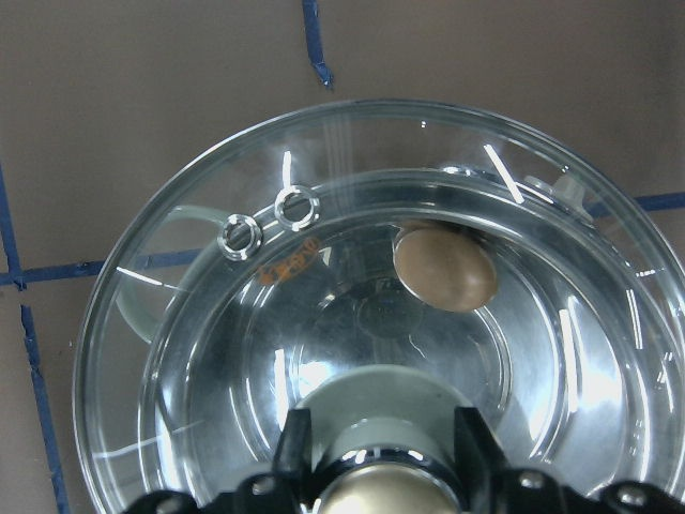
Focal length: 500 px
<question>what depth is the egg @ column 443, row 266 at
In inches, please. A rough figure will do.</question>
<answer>Close to 10 in.</answer>
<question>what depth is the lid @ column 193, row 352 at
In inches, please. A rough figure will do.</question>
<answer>Close to 9 in.</answer>
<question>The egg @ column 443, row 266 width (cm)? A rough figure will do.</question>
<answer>I'd estimate 4 cm.</answer>
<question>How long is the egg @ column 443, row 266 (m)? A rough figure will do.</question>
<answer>Looks like 0.06 m.</answer>
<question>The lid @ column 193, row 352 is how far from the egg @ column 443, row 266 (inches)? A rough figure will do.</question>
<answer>Roughly 5 in.</answer>
